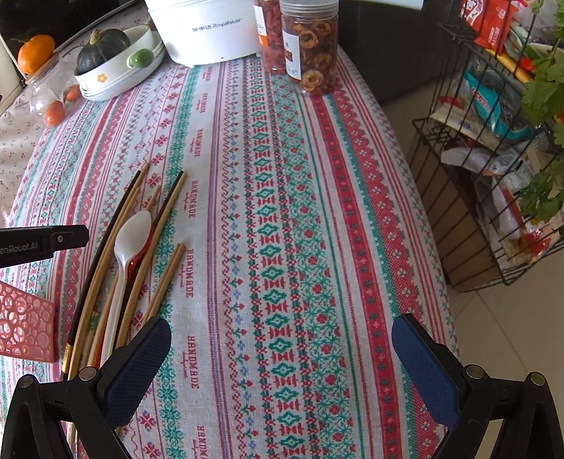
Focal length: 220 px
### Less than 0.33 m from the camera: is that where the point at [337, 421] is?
Yep

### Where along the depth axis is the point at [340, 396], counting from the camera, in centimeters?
15.2 cm

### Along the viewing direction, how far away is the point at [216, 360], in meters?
0.173 m

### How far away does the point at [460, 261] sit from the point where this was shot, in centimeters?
38.3 cm

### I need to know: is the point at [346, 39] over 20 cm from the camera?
Yep

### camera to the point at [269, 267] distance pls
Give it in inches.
7.8 in

